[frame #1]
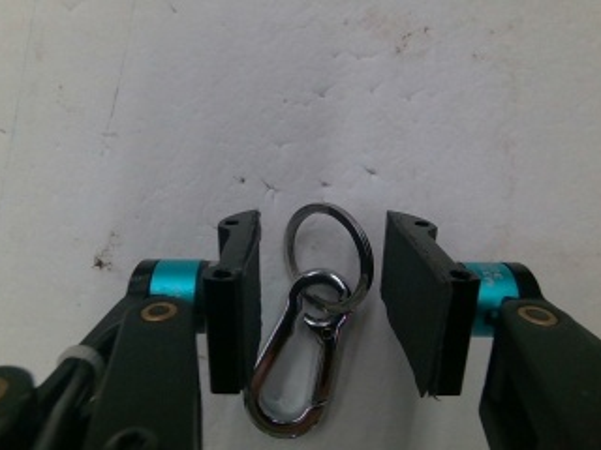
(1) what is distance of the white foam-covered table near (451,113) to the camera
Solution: Approximately 5in.
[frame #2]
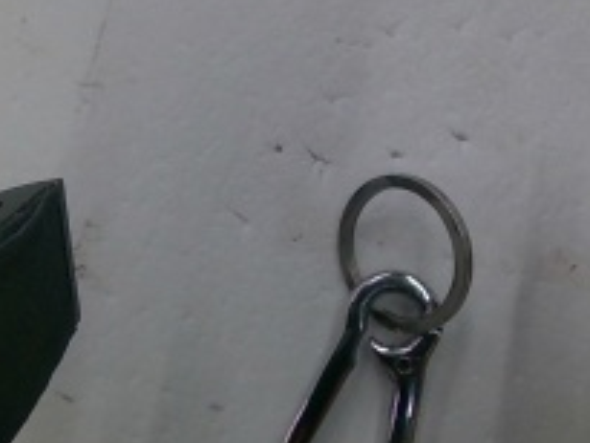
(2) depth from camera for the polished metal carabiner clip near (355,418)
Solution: The depth is 5in.
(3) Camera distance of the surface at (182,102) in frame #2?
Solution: Its depth is about 5in.
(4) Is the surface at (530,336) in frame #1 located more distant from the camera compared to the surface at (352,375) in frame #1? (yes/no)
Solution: No.
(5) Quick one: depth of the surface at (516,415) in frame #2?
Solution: Maybe 5in.
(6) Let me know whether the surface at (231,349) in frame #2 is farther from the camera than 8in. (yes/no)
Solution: No.
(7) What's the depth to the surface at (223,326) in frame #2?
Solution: About 5in.
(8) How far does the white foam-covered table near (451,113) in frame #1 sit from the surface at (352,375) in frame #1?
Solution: About 3in, straight-line.
